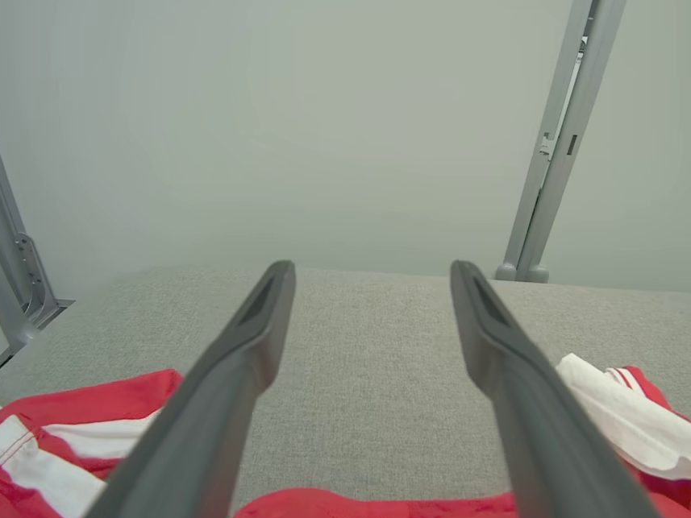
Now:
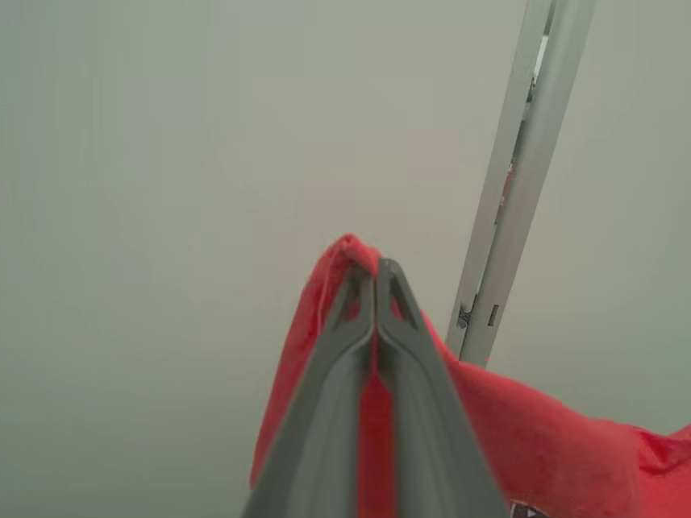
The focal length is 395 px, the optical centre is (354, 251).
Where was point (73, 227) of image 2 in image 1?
[268, 51]
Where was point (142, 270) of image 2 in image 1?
[309, 82]
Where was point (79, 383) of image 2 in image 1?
[269, 168]
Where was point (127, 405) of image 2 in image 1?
[298, 186]
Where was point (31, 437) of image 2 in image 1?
[240, 208]
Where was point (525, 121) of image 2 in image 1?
out of view
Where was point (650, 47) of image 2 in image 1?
out of view
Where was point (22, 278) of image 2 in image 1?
[238, 90]
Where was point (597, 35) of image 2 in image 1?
out of view
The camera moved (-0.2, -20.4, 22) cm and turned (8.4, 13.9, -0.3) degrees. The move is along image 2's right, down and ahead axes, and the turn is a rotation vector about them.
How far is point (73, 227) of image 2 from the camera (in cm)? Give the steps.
Same point in image 1: (268, 51)
Lens distortion: small
Without the rotation = (268, 51) rotated by (-8.4, -13.9, 0.3) degrees = (170, 105)
Shift in y = 105 - 227 = -122 px
Pixels from centre = 105 - 251 = -146 px
Depth = (focal length * move down - pixels from centre * move ahead) / shift = (395 * (-20.4) - (-146) * 22) / (-122) = (-8058 - (-3212)) / (-122) = -4846 / (-122) = 39.7 cm
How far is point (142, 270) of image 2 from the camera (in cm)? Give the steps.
Same point in image 1: (309, 82)
Lens distortion: small
Without the rotation = (309, 82) rotated by (-8.4, -13.9, 0.3) degrees = (213, 139)
Shift in y = 139 - 270 = -131 px
Pixels from centre = 139 - 251 = -112 px
Depth = (focal length * move down - pixels from centre * move ahead) / shift = (395 * (-20.4) - (-112) * 22) / (-131) = (-8058 - (-2464)) / (-131) = -5594 / (-131) = 42.7 cm
